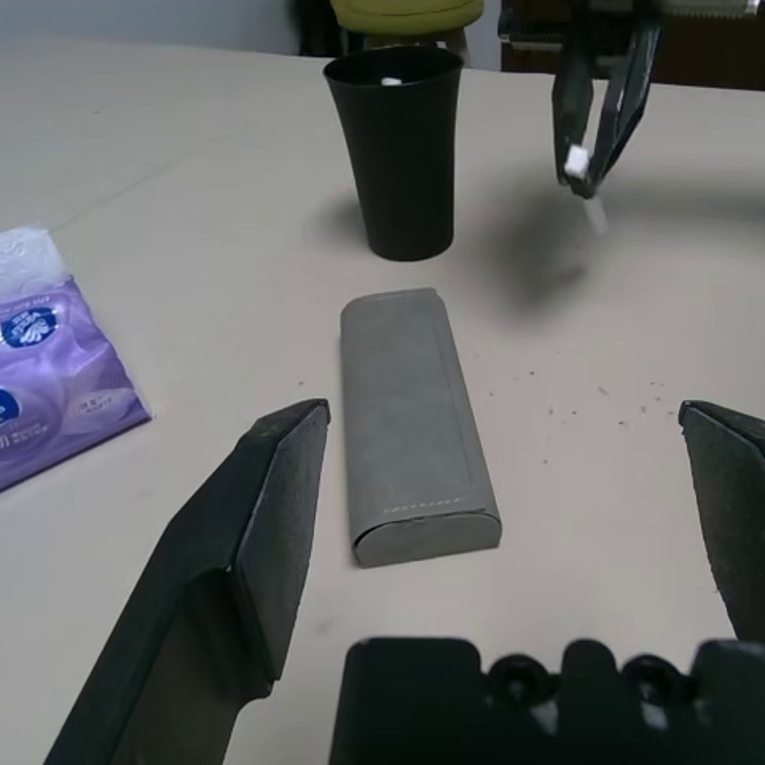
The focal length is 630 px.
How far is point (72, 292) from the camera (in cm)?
28.9
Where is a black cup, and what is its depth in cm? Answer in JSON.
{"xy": [394, 150], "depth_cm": 35.9}
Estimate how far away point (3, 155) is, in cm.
58.5
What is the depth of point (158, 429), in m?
0.308
